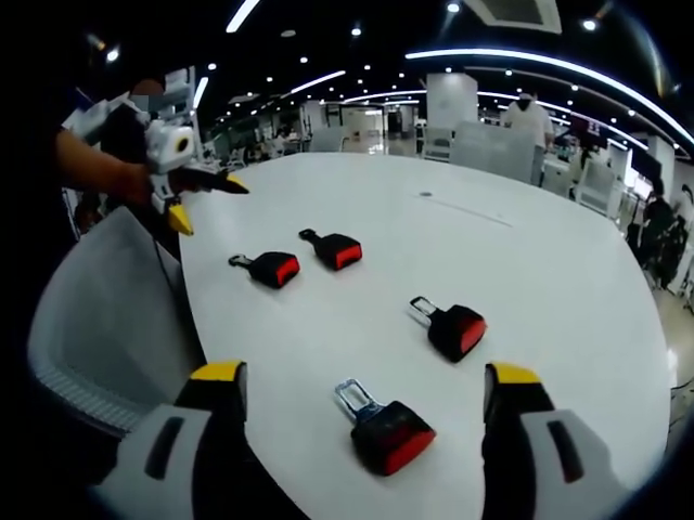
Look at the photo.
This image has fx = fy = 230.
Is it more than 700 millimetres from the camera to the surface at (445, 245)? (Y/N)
N.
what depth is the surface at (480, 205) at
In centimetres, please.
53.6 centimetres.
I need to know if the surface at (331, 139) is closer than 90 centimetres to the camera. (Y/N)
N.
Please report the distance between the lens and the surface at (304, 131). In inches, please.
223.6 inches.
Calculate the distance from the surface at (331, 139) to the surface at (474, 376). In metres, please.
1.889 metres.
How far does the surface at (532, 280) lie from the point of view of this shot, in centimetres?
28.0 centimetres.
